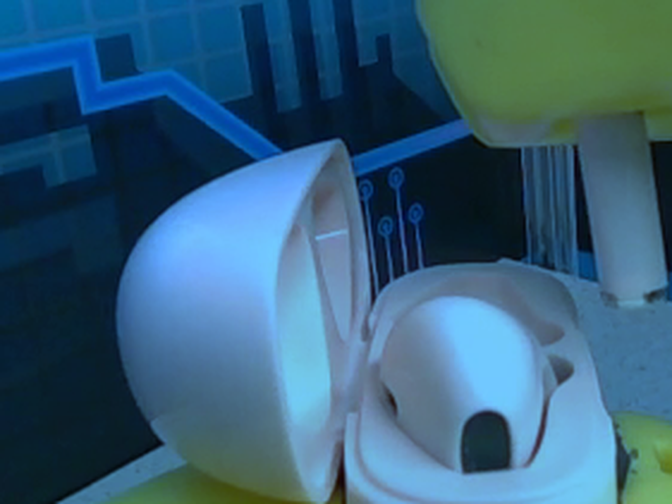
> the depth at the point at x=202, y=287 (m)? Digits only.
0.067
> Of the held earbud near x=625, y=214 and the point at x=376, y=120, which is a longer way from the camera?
point at x=376, y=120
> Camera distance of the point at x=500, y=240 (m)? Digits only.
0.924
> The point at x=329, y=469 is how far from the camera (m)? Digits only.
0.070
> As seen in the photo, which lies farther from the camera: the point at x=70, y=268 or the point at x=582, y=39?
point at x=70, y=268
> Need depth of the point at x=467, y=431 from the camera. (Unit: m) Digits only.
0.065
